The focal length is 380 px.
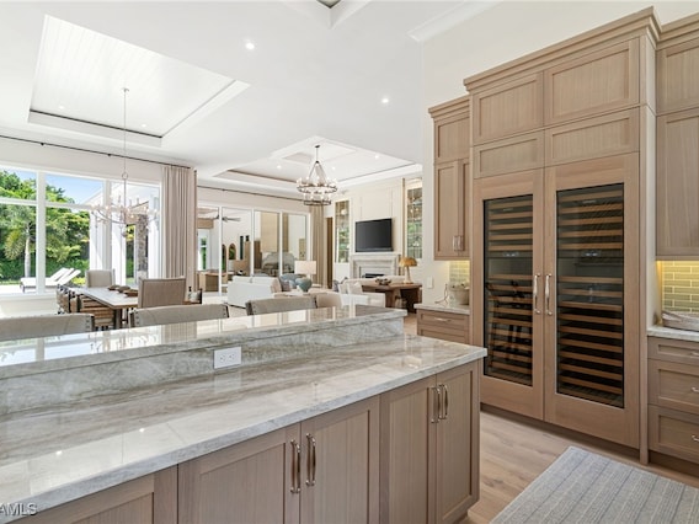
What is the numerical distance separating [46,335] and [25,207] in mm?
6903

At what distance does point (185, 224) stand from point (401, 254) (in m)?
5.32

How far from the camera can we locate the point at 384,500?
1442 mm

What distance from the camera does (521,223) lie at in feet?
9.43

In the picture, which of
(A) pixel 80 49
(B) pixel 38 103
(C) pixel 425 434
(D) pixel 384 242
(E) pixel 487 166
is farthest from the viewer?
(D) pixel 384 242

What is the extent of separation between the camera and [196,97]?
5.49 meters

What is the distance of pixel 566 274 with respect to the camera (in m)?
2.67

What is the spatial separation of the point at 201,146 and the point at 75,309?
11.9ft

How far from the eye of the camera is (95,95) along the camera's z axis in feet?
17.6

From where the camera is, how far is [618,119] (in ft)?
7.84

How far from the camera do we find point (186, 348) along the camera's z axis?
4.61ft

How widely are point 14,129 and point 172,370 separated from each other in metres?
7.25

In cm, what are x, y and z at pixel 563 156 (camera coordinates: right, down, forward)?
(147, -73, 262)

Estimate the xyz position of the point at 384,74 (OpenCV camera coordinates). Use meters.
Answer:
(0.40, -2.16, 4.34)

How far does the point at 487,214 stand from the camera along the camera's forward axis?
10.1 feet

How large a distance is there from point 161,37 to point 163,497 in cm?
406

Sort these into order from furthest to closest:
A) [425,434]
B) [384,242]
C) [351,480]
[384,242], [425,434], [351,480]

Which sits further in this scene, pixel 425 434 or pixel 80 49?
pixel 80 49

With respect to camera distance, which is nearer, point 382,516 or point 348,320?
point 382,516

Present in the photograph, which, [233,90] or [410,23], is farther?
[233,90]

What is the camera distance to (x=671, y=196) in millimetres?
2409

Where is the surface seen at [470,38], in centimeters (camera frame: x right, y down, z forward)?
(114, -210, 355)

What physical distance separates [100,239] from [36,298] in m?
1.52
